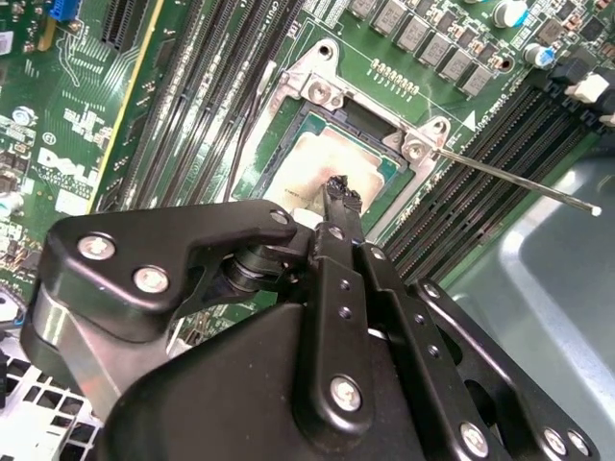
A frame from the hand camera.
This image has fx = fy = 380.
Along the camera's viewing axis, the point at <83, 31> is 0.138 m out.
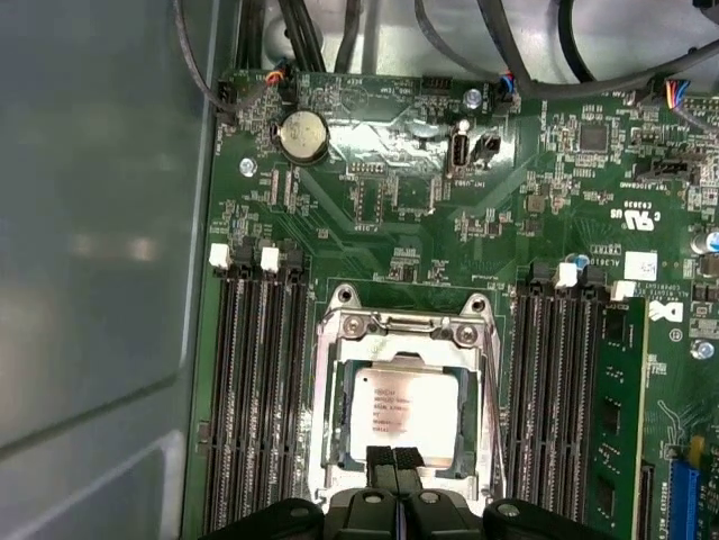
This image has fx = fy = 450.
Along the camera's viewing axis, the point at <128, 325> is 0.144 m out.
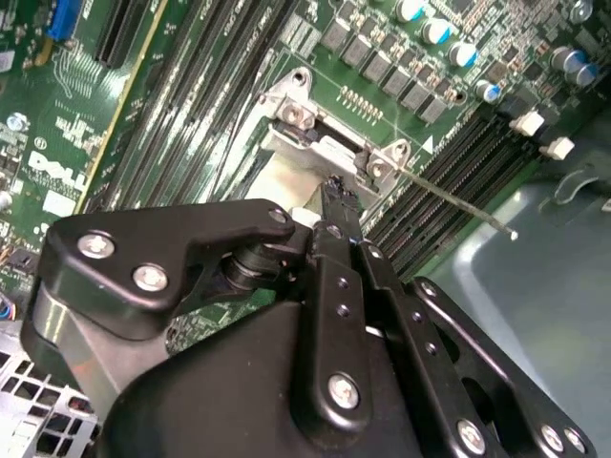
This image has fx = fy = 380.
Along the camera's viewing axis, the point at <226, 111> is 0.162 m out.
